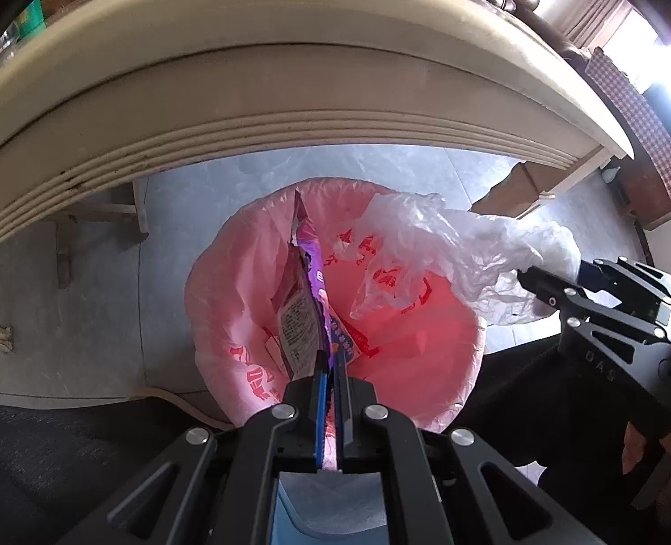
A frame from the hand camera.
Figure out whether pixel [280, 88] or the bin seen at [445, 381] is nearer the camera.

Pixel [280, 88] is closest.

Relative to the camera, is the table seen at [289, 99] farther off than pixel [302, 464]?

yes

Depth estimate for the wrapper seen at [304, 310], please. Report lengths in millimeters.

133 mm or so.

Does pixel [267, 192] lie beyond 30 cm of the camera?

yes

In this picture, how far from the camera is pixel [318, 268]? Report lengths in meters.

Roughly 0.134 m.

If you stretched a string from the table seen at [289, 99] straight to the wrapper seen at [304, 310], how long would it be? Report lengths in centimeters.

Somewhere around 10.9 cm.

